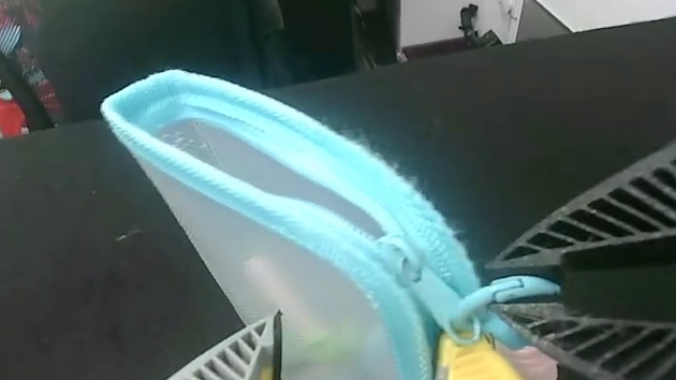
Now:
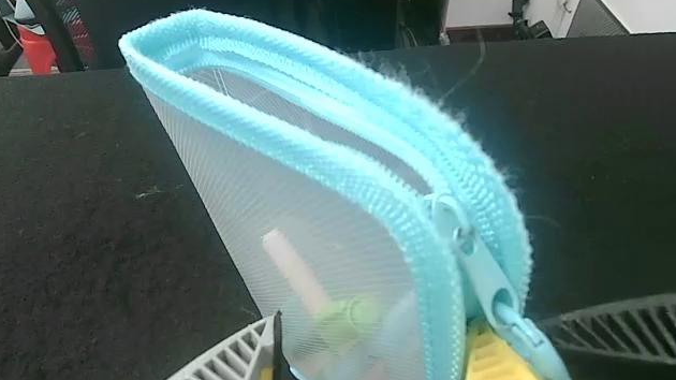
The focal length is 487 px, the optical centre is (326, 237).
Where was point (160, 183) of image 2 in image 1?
[140, 223]
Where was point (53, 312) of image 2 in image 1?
[45, 356]
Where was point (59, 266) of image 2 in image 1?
[48, 312]
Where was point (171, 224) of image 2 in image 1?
[153, 261]
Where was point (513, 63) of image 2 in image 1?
[459, 84]
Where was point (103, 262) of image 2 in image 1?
[90, 303]
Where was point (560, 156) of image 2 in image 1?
[510, 162]
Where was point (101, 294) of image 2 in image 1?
[91, 334]
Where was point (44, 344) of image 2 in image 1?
out of view
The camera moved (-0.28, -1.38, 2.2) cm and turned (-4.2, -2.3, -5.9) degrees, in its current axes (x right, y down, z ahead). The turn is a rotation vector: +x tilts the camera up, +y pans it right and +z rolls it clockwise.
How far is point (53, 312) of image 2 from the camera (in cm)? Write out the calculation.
Same point in image 1: (45, 356)
Lens distortion: small
Without the rotation = (45, 356) rotated by (4.2, 2.3, 5.9) degrees = (65, 289)
Disparity in y = 289 - 312 = -23 px
Pixels from centre = 289 - 237 = 52 px
Depth = (focal length · move down - pixels from centre · move ahead) / disparity = (487 · (-1.38) - 52 · 2.2) / (-23) = (-672.06 - 114.4) / (-23) = -786.46 / (-23) = 34.2 cm
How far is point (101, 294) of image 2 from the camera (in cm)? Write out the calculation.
Same point in image 1: (91, 334)
Lens distortion: small
Without the rotation = (91, 334) rotated by (4.2, 2.3, 5.9) degrees = (110, 273)
Disparity in y = 273 - 294 = -21 px
Pixels from centre = 273 - 237 = 36 px
Depth = (focal length · move down - pixels from centre · move ahead) / disparity = (487 · (-1.38) - 36 · 2.2) / (-21) = (-672.06 - 79.2) / (-21) = -751.26 / (-21) = 35.8 cm
